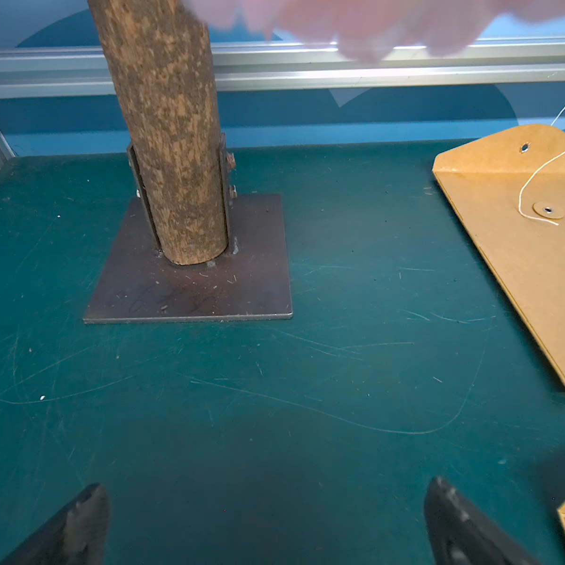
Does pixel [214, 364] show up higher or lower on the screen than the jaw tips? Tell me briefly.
Pixel [214, 364] is higher in the photo.
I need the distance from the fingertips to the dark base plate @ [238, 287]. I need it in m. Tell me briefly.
It's 0.153 metres.
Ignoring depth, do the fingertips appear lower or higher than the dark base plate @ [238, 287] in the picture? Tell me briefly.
In the picture, the fingertips appear lower than the dark base plate @ [238, 287].
